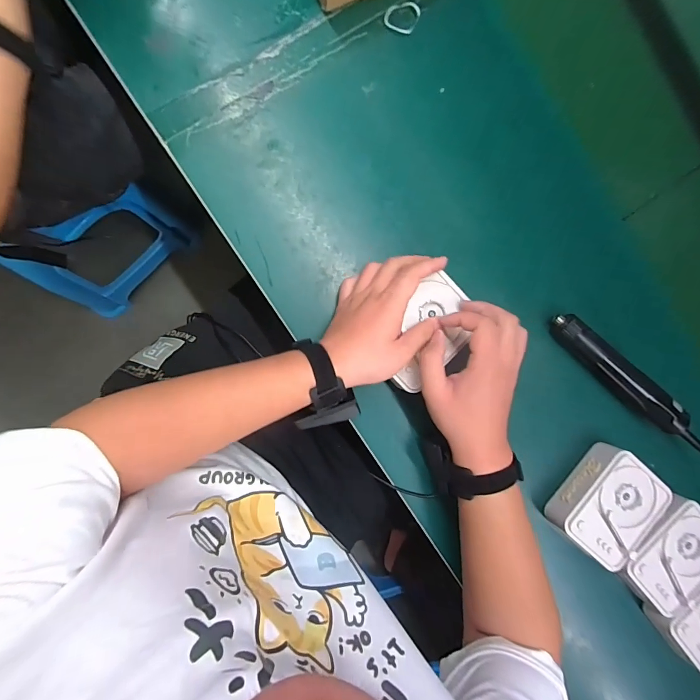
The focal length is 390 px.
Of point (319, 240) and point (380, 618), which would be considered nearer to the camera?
point (380, 618)

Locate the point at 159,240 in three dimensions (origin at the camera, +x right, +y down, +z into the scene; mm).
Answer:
(-483, -278, 980)

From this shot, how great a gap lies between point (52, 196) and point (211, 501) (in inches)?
20.61

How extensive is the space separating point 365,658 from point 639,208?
0.626 meters

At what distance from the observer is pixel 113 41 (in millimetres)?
435

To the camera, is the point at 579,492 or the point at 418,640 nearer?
the point at 579,492

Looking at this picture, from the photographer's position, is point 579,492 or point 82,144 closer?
point 579,492

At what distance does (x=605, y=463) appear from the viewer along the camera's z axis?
46.9 centimetres

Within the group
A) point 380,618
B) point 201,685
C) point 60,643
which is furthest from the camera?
point 380,618

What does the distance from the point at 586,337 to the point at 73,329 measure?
1.374 m

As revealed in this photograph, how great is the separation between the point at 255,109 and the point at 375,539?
3.650 feet

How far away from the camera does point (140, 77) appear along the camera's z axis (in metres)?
0.438

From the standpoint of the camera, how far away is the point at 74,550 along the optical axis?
9.61 inches

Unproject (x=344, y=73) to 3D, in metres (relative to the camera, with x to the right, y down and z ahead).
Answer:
(-0.006, -0.329, 0.461)

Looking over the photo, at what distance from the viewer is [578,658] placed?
73.2cm

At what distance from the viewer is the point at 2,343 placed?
114.1cm

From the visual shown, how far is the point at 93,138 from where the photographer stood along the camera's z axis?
54.0cm

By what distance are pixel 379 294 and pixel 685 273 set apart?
0.731 metres

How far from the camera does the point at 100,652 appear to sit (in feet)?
0.655

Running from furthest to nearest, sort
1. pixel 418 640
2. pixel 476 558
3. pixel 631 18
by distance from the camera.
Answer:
1. pixel 418 640
2. pixel 631 18
3. pixel 476 558

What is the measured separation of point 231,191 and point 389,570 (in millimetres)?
1066

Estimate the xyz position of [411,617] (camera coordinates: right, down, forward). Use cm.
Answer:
(16.7, 72.6, 104.9)

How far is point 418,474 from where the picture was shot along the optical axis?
0.480 m
